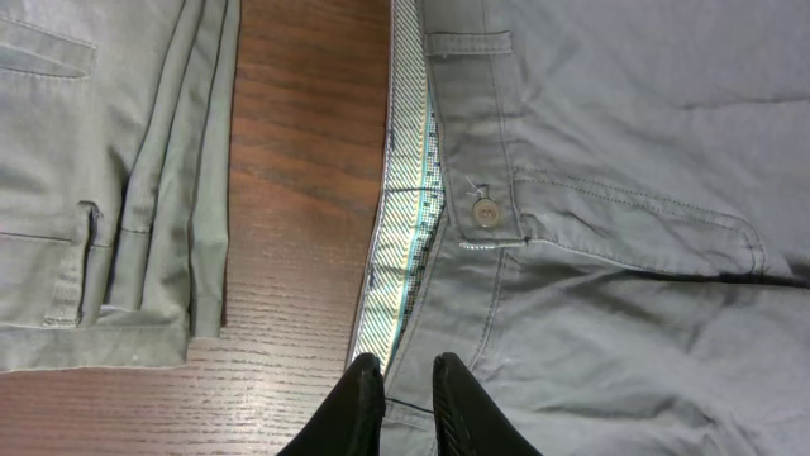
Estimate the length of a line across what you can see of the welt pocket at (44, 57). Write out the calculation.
Actual span ≈ 1.8 cm
Edges: (42, 75), (48, 30)
Span in pixels = √((48 − 42)² + (75 − 30)²) = 45 px
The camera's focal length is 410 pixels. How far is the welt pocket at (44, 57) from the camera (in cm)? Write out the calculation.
Distance = focal length × actual span / span in pixels = 410 × 1.8 / 45 = 16.4 cm
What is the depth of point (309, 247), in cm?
21.2
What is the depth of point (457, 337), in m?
0.226
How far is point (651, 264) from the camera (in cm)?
25.0
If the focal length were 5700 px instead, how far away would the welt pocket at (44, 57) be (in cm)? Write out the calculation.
Distance = focal length × actual span / span in pixels = 5700 × 1.8 / 45 = 228.0 cm
